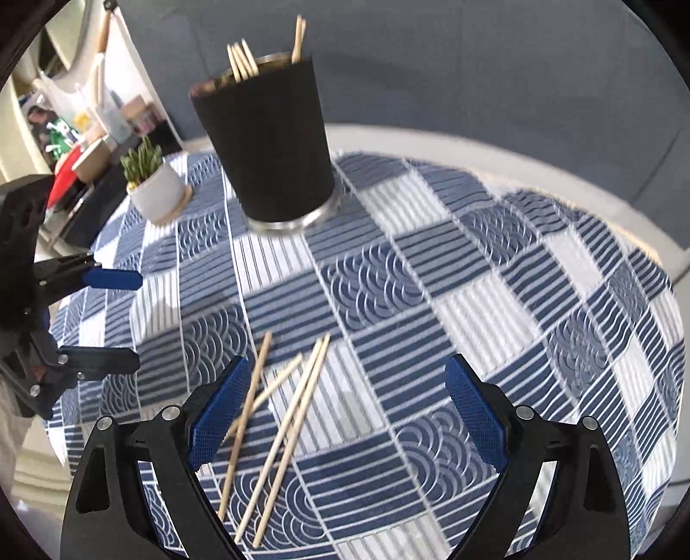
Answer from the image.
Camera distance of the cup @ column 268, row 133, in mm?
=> 170 millimetres
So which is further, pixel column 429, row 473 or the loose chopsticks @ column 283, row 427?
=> the loose chopsticks @ column 283, row 427
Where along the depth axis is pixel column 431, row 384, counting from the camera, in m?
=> 0.175 metres
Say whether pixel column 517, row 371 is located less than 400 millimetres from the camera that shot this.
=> yep
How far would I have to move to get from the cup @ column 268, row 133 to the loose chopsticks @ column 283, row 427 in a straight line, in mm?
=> 218 millimetres
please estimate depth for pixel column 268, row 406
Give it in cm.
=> 18.0 centimetres
